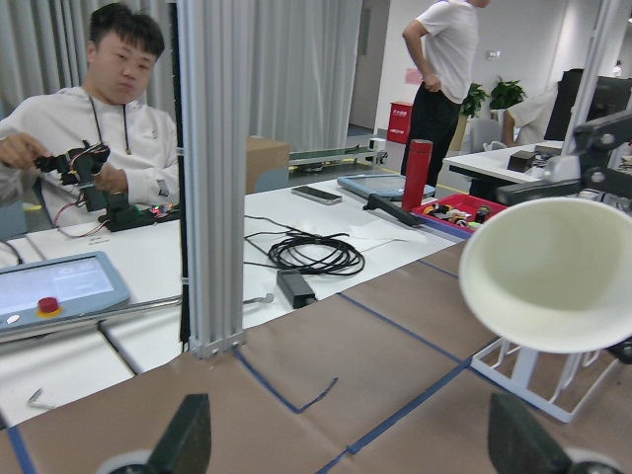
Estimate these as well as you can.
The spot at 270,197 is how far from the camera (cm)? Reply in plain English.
The estimated depth of the spot at 270,197 from the camera is 145.5 centimetres.

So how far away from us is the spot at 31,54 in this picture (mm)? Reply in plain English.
Looking through the camera, the spot at 31,54 is about 2778 millimetres away.

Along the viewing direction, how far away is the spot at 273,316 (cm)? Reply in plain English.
From the viewpoint of this photo, the spot at 273,316 is 83.3 centimetres away.

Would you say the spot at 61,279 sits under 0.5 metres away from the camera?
No.

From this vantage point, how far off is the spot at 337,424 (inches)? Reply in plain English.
From the lens, the spot at 337,424 is about 20.1 inches away.

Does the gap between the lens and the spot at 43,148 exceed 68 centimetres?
Yes.

